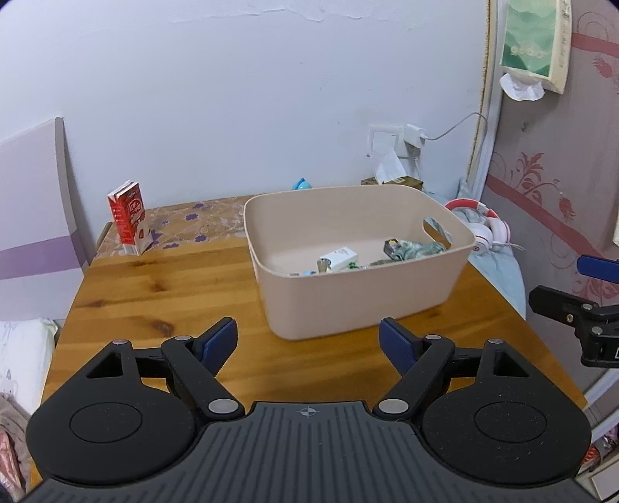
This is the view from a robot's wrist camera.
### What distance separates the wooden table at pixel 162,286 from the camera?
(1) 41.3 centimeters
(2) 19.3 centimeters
1

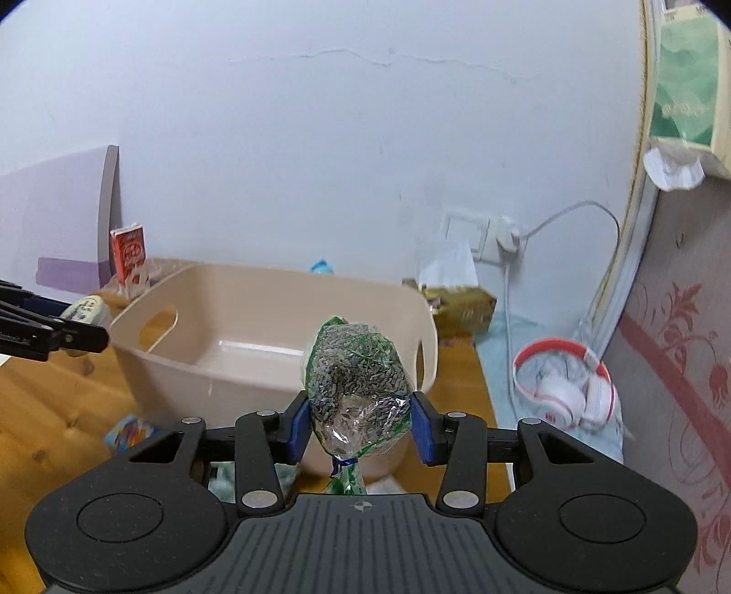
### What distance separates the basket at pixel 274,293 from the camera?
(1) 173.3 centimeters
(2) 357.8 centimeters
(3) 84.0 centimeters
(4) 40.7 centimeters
4

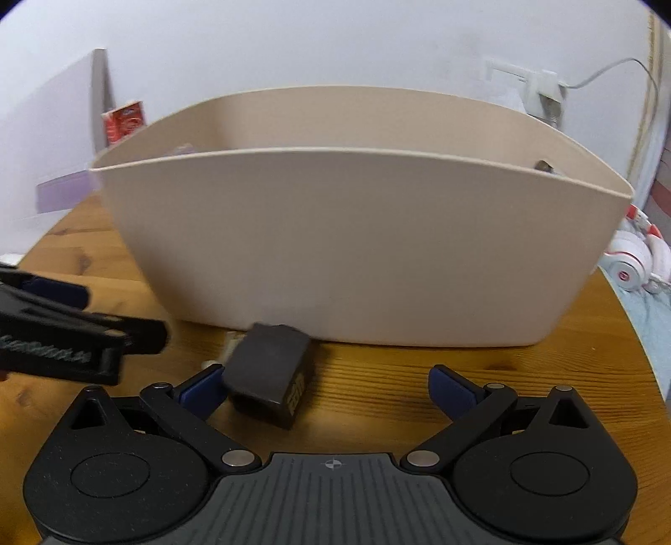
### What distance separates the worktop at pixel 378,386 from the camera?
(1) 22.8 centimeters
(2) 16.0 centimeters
2

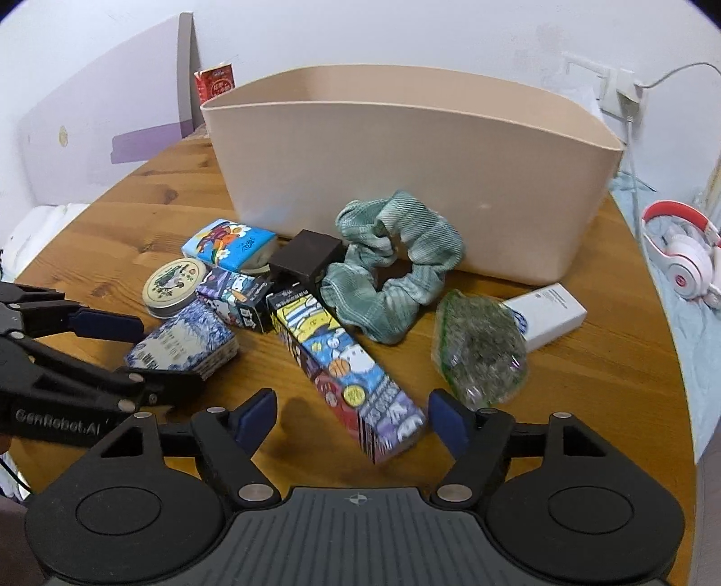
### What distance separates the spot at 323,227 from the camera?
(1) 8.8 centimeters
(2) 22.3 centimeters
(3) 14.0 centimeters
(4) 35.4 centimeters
2

